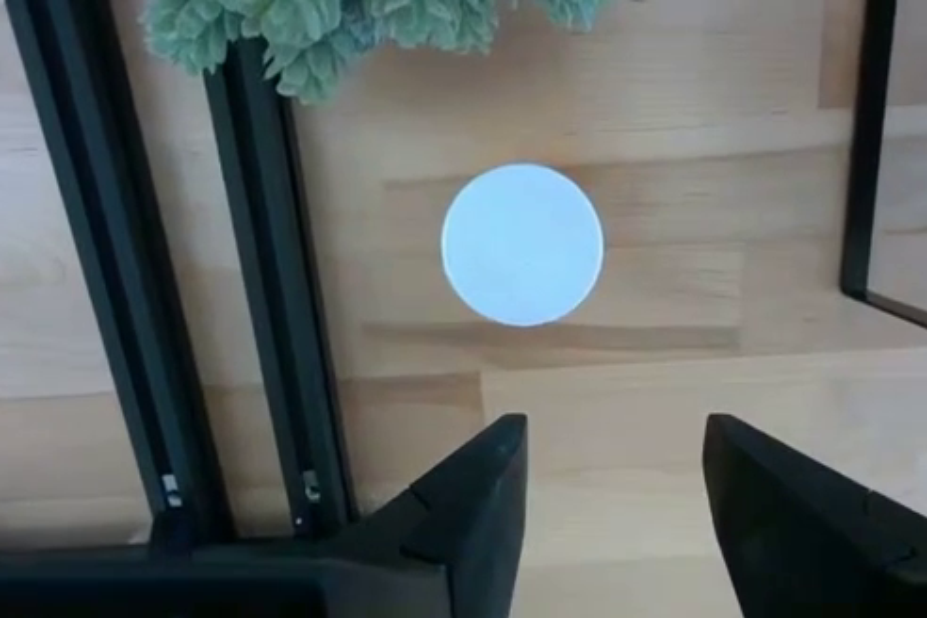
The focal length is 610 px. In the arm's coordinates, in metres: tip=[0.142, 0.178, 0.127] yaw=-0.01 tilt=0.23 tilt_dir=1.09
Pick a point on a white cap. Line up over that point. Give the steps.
White cap: at (520, 245)
Spot straight below the gripper: (546, 344)
Gap right in the picture ≈ -0.012 m
Gap up in the picture ≈ 0.038 m
Picture right, in the arm's axes = (cos(yaw), sin(yaw)) = (cos(-0.01), sin(-0.01)) = (1.000, -0.010)
Picture up, in the arm's axes = (-sin(yaw), cos(yaw)) = (0.010, 1.000)
Move = gap right * picture right + gap up * picture up = -0.012 * (1.000, -0.010) + 0.038 * (0.010, 1.000) = (-0.012, 0.038) m
Target = tip + move = (0.142, 0.178) + (-0.012, 0.038) = (0.130, 0.216) m
Distance to move = sqrt((-0.012)^2 + 0.038^2) = 0.040 m
Lined up before moving (within 0.02 m)? 0.040 >= 0.02, so no
